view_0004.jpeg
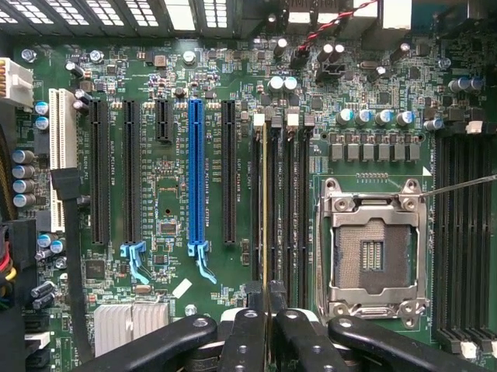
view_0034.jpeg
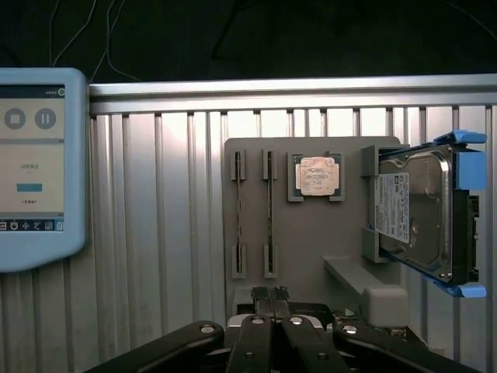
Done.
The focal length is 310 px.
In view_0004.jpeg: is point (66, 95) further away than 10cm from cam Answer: yes
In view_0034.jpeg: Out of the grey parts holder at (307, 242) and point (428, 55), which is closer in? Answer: the grey parts holder at (307, 242)
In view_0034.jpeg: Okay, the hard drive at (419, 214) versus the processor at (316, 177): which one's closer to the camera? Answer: the hard drive
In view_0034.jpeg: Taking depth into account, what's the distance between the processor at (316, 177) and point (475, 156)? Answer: 15.9cm
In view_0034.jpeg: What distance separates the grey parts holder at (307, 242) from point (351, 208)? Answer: 6.6cm
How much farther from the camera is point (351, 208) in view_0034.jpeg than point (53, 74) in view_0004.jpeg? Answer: 16.5cm
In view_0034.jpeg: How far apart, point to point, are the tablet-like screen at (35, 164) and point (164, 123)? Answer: 14.9cm
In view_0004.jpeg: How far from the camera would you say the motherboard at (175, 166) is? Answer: 20.0cm
